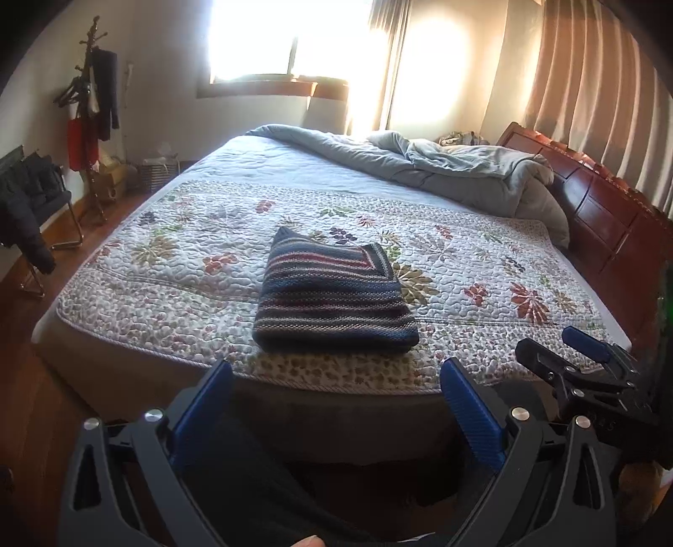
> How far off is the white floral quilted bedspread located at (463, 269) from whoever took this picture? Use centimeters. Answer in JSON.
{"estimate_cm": 64.0}
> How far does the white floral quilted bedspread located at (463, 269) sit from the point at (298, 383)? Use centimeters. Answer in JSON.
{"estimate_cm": 52.4}
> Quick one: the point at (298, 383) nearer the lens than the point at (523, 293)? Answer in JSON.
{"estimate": true}
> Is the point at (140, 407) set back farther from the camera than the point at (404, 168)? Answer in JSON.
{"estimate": false}
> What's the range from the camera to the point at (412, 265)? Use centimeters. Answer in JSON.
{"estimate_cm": 61.3}
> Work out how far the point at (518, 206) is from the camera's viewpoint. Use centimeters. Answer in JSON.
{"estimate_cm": 97.7}
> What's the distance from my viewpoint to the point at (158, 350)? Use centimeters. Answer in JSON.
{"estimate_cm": 33.2}
